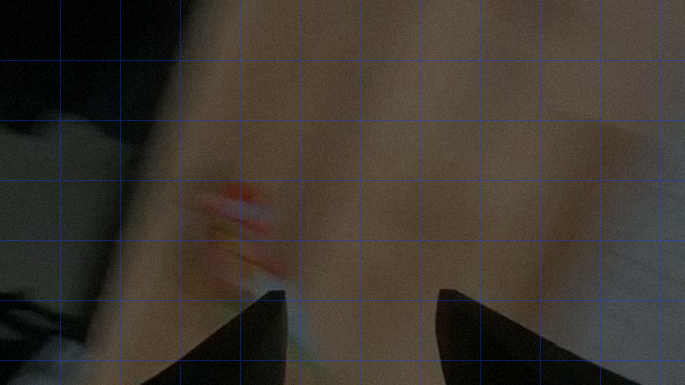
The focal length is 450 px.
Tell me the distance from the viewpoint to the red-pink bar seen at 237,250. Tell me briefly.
I'd say 24.0 centimeters.
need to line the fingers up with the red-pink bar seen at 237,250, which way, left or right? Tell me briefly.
It's left for the red-pink bar seen at 237,250.
